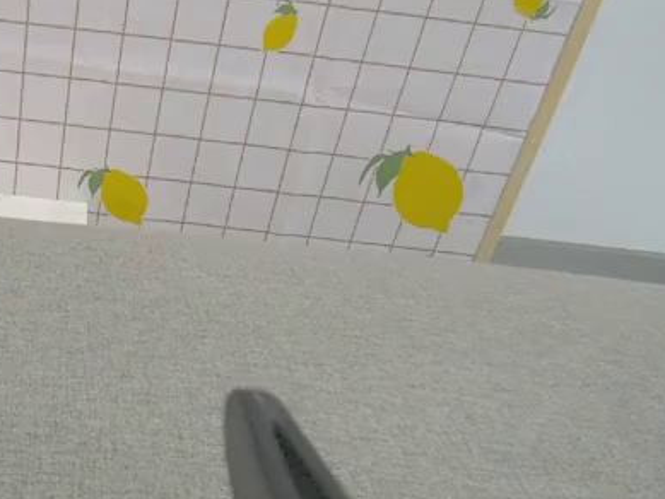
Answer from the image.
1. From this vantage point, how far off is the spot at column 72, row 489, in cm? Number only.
26.1
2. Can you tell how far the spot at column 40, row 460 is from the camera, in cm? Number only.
26.8
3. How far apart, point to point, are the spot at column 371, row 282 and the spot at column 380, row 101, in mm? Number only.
551
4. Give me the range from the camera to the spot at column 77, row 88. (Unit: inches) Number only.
35.1
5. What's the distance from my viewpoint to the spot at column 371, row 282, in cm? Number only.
45.8
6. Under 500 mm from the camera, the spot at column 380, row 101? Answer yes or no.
No
